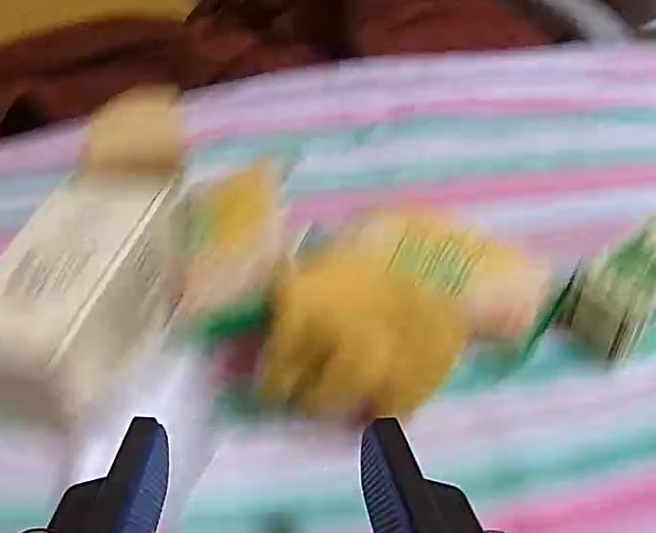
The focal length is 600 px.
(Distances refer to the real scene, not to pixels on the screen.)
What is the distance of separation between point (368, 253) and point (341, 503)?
0.331 ft

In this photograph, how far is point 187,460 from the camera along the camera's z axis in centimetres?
18.5

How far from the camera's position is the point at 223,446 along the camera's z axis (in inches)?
7.52

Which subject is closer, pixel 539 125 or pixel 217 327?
pixel 217 327

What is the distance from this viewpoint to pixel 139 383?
17.0 centimetres

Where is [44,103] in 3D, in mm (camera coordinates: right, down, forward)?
(-354, -210, 669)

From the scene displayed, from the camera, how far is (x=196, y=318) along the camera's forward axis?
211mm

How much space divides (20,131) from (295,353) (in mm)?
645

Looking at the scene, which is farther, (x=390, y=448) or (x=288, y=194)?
(x=288, y=194)

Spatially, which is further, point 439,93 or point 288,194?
point 439,93

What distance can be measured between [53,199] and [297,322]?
131 mm

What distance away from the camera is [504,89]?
0.386 m

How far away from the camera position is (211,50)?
0.513 metres

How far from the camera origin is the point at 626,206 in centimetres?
28.6

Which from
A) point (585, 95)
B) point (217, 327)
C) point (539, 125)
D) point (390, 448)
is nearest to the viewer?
point (390, 448)

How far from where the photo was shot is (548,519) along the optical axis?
0.541 feet

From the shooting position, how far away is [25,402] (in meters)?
0.172

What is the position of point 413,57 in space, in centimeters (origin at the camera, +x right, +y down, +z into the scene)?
(9.9, -23.4, 63.3)

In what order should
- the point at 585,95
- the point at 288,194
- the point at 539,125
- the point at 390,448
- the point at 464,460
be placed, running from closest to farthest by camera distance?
the point at 390,448 → the point at 464,460 → the point at 288,194 → the point at 539,125 → the point at 585,95

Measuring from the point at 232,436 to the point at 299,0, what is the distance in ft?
2.227

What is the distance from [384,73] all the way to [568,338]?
0.836ft

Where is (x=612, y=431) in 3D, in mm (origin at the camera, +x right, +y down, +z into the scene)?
(102, 57, 188)

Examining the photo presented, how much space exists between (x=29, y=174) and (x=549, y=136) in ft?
1.058
